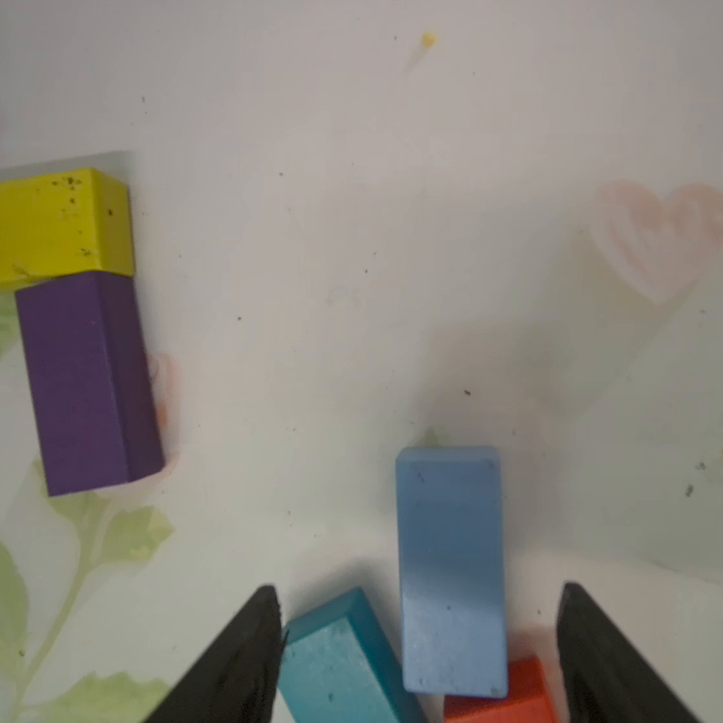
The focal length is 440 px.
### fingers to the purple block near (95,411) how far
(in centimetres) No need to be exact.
11

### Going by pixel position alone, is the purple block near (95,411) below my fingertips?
no

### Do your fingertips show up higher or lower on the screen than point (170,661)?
higher

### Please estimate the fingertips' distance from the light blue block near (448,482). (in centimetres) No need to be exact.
3

